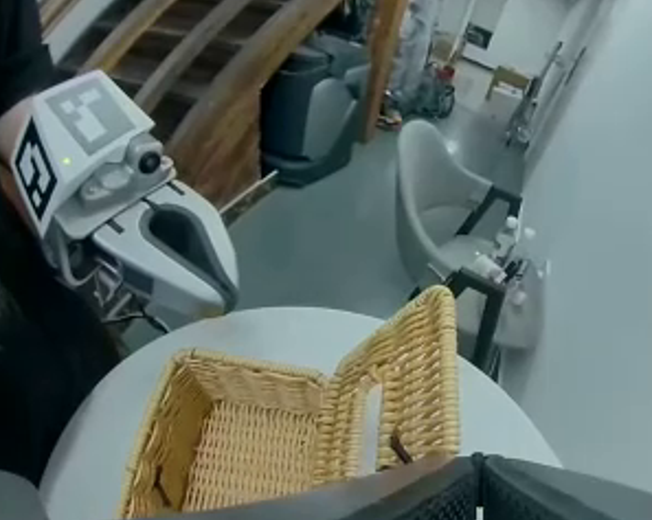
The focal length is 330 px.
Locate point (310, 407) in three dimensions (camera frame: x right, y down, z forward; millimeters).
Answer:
(-18, 116, 266)

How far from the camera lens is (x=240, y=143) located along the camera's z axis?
1.57m

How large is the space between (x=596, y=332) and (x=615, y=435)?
0.807 feet

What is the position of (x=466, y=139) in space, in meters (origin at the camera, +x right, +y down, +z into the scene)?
(1.327, -1.271, 3.116)

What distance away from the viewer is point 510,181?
255.8 cm

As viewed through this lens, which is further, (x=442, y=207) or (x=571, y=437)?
(x=442, y=207)

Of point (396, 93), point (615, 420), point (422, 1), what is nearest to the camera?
point (615, 420)

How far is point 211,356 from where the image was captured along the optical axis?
0.26 metres

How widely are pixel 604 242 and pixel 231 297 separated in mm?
810

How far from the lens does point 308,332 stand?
0.37 metres

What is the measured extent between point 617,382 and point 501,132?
3922 millimetres

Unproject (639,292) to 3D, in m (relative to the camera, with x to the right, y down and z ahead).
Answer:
(0.531, 0.048, 0.399)

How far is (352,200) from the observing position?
1.99 meters

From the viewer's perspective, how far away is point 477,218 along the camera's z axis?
1.02 meters

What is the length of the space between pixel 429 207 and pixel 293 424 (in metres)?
0.81

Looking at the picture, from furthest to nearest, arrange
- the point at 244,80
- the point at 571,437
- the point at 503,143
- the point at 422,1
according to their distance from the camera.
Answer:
the point at 503,143 → the point at 422,1 → the point at 244,80 → the point at 571,437

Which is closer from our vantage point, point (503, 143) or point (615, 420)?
point (615, 420)

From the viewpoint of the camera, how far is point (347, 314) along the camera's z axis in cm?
38.6

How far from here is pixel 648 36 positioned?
2.422 feet

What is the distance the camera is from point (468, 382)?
0.31 metres

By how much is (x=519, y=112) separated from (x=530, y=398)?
362.5 cm

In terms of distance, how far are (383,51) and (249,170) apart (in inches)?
50.12
